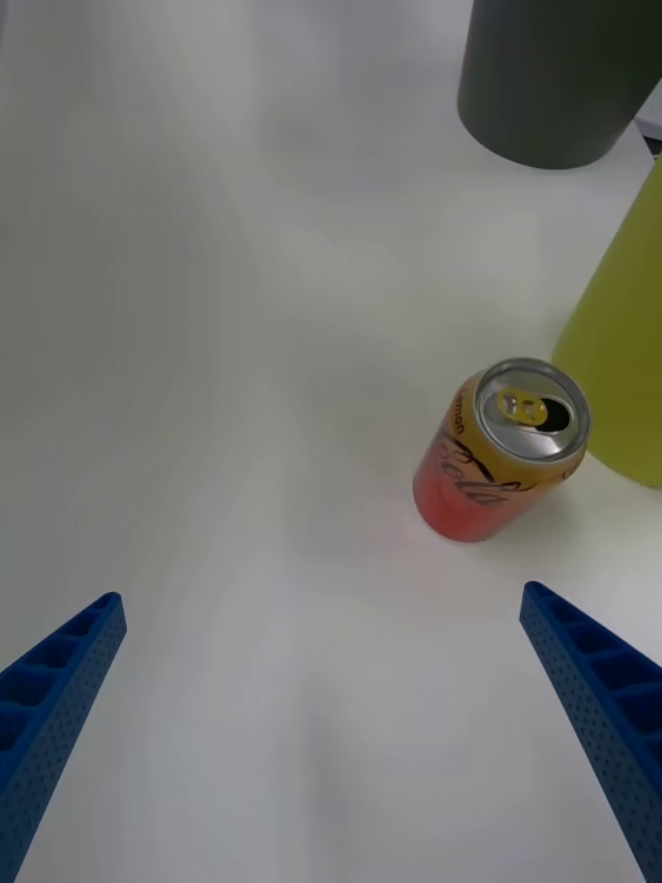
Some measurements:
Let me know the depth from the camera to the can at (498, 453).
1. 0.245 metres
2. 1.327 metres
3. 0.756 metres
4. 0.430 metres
1
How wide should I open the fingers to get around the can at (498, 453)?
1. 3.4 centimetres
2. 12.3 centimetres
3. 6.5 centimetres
3
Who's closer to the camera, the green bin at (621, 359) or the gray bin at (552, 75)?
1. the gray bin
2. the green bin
2
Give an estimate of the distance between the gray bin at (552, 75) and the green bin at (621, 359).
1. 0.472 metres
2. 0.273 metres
2
